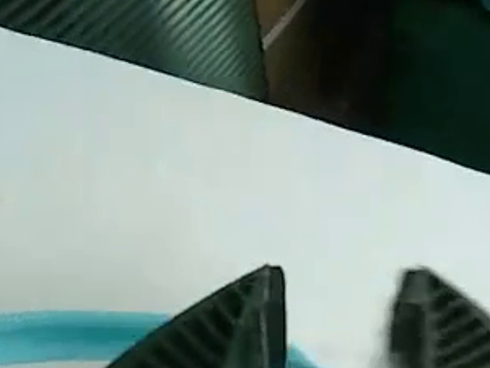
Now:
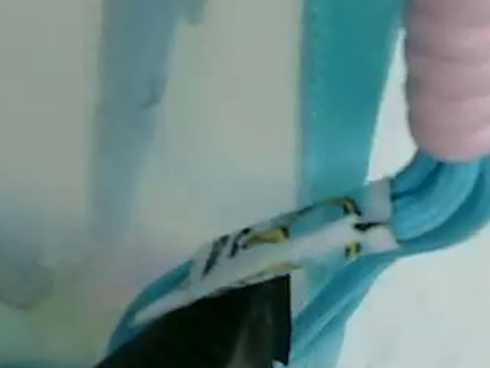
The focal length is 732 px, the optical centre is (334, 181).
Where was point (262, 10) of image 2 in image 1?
hidden
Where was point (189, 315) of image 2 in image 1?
on the gripper
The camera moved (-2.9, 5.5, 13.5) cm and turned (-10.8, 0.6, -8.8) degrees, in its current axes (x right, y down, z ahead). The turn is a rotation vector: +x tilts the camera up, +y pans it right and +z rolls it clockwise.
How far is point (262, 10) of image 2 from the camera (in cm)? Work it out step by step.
In image 1: hidden, so can't triangulate
Depth ≈ 28.2 cm
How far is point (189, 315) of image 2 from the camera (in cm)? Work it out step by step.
In image 1: it moves with the camera, so can't triangulate
Depth ≈ 11.2 cm
